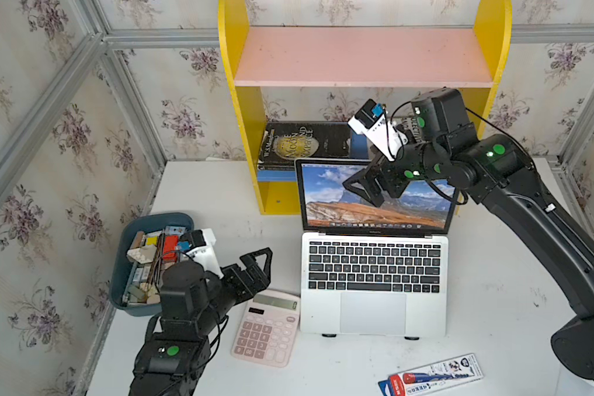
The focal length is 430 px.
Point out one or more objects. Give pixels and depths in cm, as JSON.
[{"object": "blue red packaged tool", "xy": [444, 374], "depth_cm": 83.6}]
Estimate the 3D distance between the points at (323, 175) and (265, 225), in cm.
37.7
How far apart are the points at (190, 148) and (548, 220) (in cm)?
103.0
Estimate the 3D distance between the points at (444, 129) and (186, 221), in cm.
69.7
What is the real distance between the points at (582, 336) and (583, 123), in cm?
85.6
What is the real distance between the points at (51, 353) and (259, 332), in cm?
39.0
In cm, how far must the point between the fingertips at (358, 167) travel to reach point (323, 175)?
6.8
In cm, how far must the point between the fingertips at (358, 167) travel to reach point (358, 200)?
9.0
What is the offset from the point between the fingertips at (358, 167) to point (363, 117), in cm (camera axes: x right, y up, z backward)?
0.5, 6.4, 12.2
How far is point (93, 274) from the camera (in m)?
0.956
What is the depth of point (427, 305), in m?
0.889
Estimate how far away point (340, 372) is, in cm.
86.3
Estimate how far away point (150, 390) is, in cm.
52.1
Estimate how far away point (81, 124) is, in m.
0.920
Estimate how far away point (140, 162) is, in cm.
117.3
